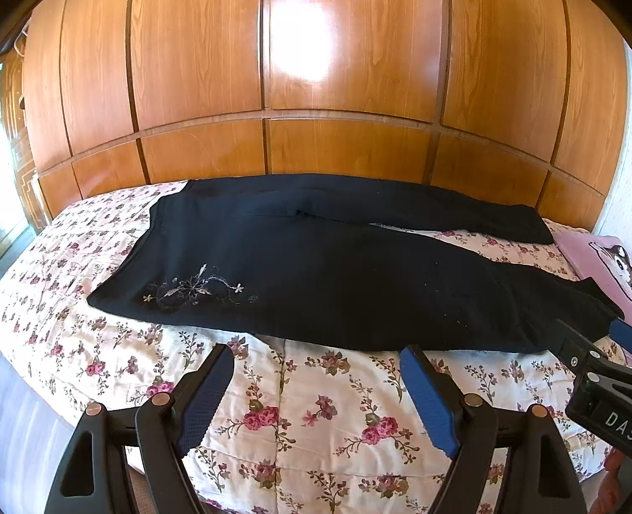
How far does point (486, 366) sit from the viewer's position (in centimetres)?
19.6

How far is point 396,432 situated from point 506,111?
2.232ft

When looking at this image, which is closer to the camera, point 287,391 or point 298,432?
point 298,432

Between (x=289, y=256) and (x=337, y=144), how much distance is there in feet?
1.173

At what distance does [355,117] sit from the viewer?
50.7 centimetres

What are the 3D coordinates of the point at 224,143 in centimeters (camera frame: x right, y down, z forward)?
(-22.3, -28.1, 56.2)

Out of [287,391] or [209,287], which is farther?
[209,287]

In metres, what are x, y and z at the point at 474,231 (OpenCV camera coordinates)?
(0.291, -0.053, 0.410)

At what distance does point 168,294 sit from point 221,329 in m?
0.097

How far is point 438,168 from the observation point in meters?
0.546

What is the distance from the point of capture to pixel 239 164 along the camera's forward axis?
0.594 meters

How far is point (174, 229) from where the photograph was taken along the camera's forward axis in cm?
36.8

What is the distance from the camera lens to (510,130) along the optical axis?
1.452 ft

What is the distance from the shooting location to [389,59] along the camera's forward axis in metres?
0.408

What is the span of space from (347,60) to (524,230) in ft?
1.693

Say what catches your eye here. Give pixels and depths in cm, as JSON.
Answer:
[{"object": "black pants", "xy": [322, 272], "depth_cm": 28.9}, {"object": "bed", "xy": [330, 406], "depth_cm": 18.1}]

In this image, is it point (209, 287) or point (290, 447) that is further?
point (209, 287)

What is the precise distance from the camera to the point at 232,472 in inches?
5.38
